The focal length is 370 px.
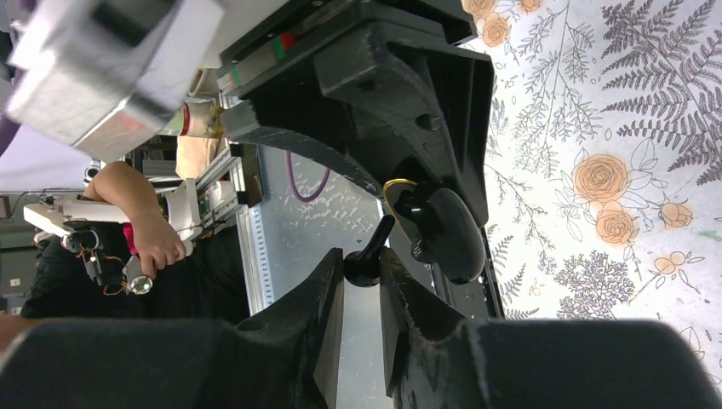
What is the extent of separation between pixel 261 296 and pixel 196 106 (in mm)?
440

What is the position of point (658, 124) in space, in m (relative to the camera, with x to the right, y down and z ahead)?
(0.221, -0.063, 0.273)

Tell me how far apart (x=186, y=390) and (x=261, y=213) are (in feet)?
2.44

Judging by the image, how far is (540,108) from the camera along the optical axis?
1.102ft

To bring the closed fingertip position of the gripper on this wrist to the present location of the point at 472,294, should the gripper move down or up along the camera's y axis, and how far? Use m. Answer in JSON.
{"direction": "down", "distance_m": 0.074}

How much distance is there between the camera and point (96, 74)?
0.07 metres

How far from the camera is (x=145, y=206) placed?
0.84 m

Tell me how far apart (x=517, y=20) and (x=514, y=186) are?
157mm

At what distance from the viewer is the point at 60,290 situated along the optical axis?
2.749 feet

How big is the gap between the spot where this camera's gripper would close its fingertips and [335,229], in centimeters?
41.8

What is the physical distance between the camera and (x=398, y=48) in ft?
0.34

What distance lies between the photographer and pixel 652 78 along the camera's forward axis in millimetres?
275

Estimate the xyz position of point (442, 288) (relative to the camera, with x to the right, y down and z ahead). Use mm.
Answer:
(90, 92, 426)

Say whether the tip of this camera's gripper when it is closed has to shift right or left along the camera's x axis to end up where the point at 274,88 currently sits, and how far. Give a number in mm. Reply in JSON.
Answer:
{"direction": "left", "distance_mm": 29}

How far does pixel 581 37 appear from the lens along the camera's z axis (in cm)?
30.7

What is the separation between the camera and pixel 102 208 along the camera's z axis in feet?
2.83

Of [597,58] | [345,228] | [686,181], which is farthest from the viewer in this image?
[345,228]

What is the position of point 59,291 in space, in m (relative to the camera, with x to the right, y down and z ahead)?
(-0.702, 0.191, 0.837)

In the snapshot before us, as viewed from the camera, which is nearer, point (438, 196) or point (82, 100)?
point (82, 100)

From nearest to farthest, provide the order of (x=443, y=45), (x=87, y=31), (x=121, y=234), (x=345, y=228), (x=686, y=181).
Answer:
1. (x=87, y=31)
2. (x=443, y=45)
3. (x=686, y=181)
4. (x=345, y=228)
5. (x=121, y=234)

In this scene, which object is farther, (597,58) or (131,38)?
(597,58)

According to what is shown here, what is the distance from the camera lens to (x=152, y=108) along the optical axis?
74mm

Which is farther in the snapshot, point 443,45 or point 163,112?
point 443,45

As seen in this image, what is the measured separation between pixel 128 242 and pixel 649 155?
3.080ft

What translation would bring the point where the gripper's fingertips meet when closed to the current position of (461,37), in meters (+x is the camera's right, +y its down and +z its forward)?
(0.043, -0.093, 0.010)

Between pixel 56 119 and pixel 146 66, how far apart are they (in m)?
0.03

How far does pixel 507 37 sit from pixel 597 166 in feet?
0.50
